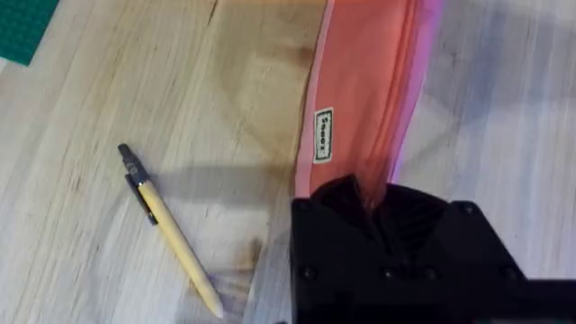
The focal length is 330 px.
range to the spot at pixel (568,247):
11 in
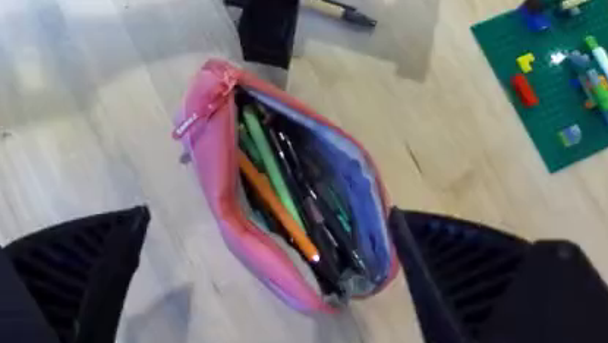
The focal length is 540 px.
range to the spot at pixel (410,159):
20 in
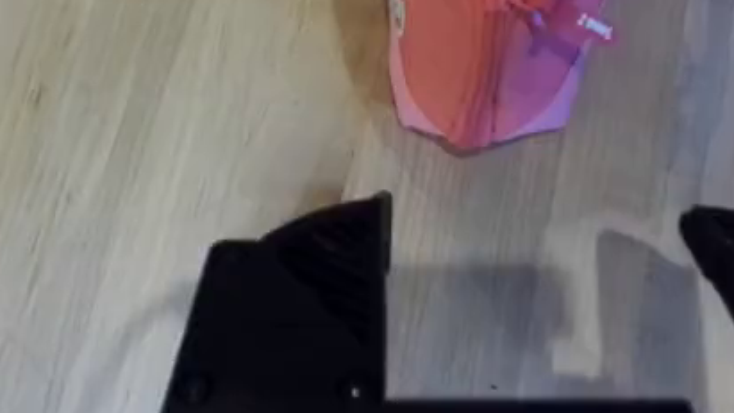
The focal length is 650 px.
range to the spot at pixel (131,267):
11 in
